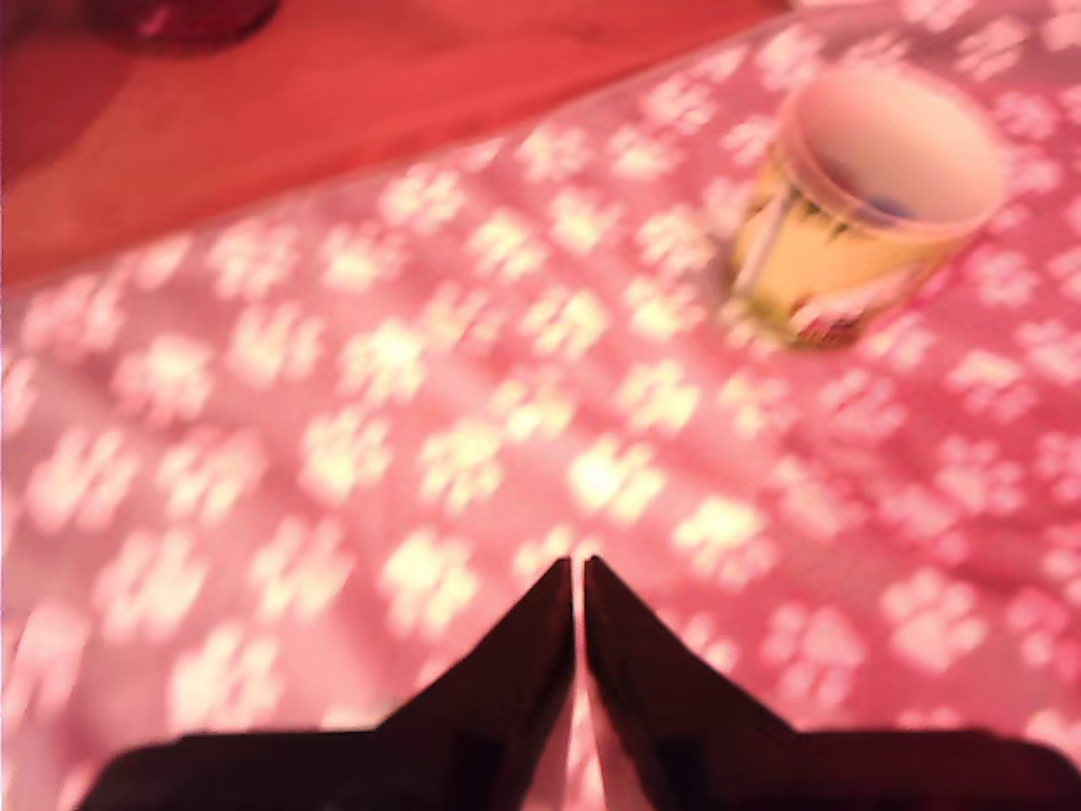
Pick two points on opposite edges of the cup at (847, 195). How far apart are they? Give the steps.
Physical size ≈ 7.6 cm
Opposite edges: (780, 128), (929, 277)
Apparent size = √((929 - 780)² + (277 - 128)²) = 211 px
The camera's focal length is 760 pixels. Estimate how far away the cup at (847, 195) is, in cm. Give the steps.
Depth = focal length · physical size / apparent size = 760 · 7.6 / 211 = 27.4 cm
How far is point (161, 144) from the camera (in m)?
0.339
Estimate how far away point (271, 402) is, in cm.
28.2
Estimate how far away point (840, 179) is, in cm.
32.4
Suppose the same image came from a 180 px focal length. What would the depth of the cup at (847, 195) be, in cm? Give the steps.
Depth = focal length · physical size / apparent size = 180 · 7.6 / 211 = 6.5 cm
